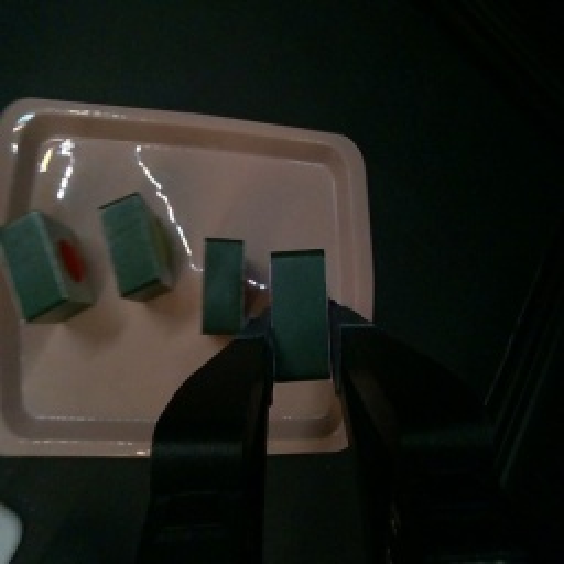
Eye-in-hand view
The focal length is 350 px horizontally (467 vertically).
The point at [100, 62] closer than 20 inches to the lens?
a: No b: Yes
Answer: b: Yes
Which sits closer to the camera, the point at [428, 51] or the point at [98, 289], in this frame?
a: the point at [98, 289] b: the point at [428, 51]
Answer: a: the point at [98, 289]
Guess how far the point at [153, 366] is from the lens.
a: 32 inches b: 8 inches c: 63 inches d: 16 inches
Answer: b: 8 inches
how far away is the point at [84, 415] from the camera in this shot
a: 8 inches b: 5 inches c: 20 inches d: 12 inches
Answer: a: 8 inches
